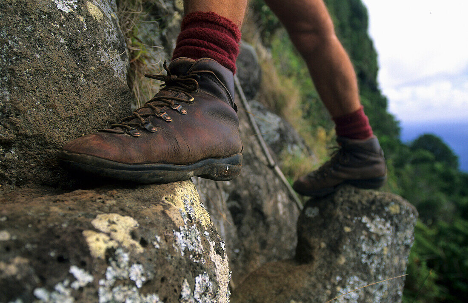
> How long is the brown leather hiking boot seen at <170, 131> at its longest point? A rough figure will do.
approximately 0.29 metres
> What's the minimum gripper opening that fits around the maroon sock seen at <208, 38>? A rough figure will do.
approximately 0.11 metres
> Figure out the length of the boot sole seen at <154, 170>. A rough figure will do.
approximately 0.27 metres
